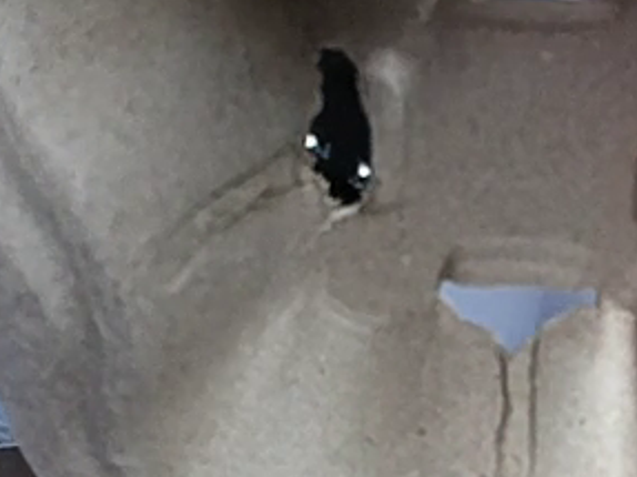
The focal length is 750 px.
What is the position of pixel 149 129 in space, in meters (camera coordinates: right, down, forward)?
(-0.015, -0.010, 0.066)

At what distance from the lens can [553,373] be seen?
0.083 metres

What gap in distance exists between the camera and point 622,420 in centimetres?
7.9

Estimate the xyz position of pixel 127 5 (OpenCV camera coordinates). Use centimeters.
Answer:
(-1.7, -2.0, 6.2)

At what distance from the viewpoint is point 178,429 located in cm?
7.6

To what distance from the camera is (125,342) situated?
0.218 ft

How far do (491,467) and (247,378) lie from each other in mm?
29

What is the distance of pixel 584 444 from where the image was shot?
78 millimetres

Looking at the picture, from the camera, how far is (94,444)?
0.069 m

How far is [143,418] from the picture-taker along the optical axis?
71 millimetres

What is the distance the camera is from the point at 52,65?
0.191 feet

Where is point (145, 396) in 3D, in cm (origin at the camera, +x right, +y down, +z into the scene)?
(-1.7, 1.5, 7.1)

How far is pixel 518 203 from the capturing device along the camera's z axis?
92 mm
